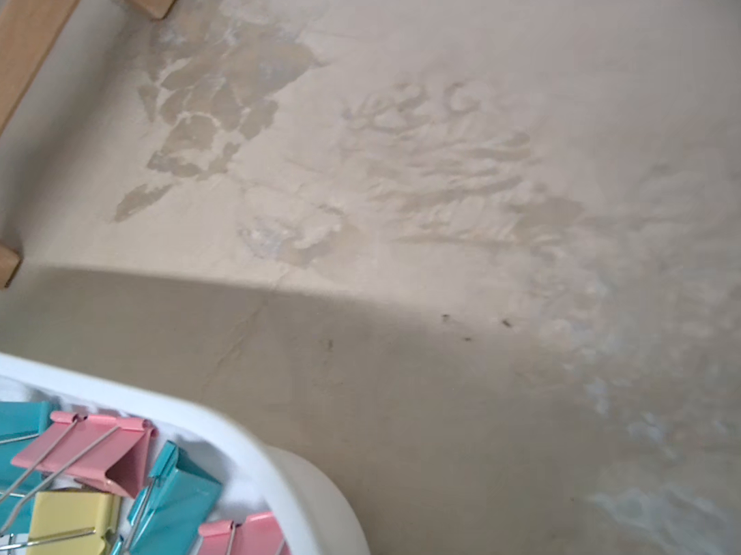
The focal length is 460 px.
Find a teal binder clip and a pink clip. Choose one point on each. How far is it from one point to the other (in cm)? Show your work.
Teal binder clip: at (177, 501), depth ≈ 14.8 cm
Pink clip: at (112, 467), depth ≈ 15.8 cm
Difference across the image ≈ 2.6 cm
Depth difference = 15.8 - 14.8 = 1.0 cm
Straight-line distance = sqrt(difference across the image^2 + depth difference^2) = sqrt(2.6^2 + 1.0^2) = 2.8 cm
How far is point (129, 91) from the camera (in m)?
0.244
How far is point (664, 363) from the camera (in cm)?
13.1
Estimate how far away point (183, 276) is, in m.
0.202
